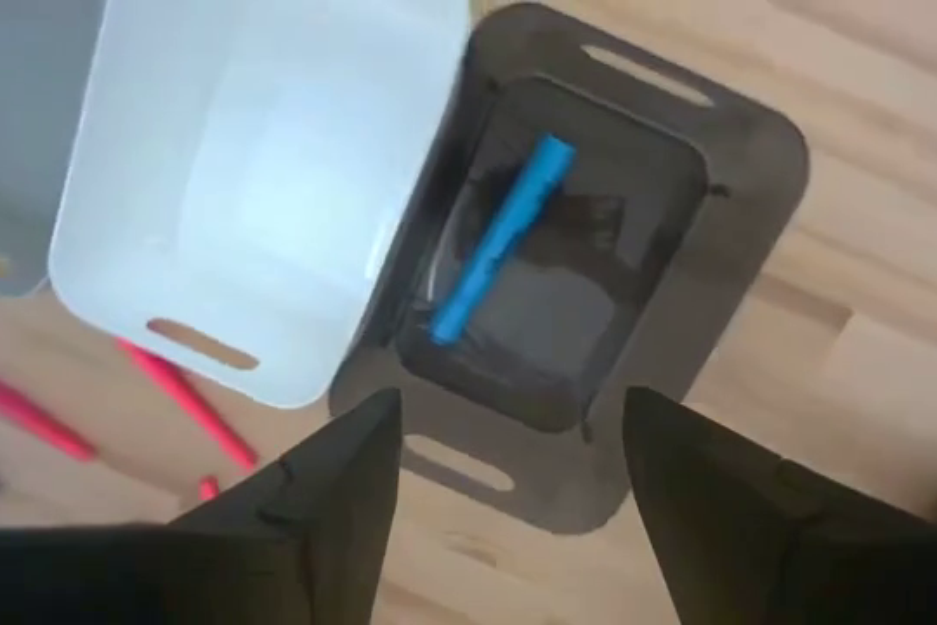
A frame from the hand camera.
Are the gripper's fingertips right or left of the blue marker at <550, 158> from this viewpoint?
Left
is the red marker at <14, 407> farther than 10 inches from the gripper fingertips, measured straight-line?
Yep
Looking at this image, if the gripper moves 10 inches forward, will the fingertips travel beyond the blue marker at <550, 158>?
Yep
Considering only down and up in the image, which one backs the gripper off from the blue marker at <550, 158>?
Down
